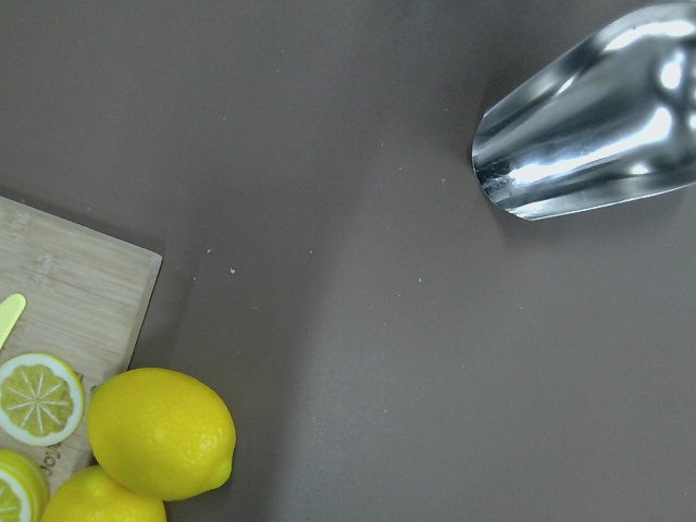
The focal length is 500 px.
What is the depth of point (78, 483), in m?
0.280
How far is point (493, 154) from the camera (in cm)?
30.1
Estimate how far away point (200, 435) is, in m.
0.274
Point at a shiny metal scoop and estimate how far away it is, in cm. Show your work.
Pixel: (595, 133)
Opposite edges: (576, 47), (610, 204)
Apparent span = √((610 − 576)² + (204 − 47)²) = 161 px
Actual span ≈ 9.2 cm
Distance from the camera = focal length × actual span / apparent span = 500 × 9.2 / 161 = 28.6 cm
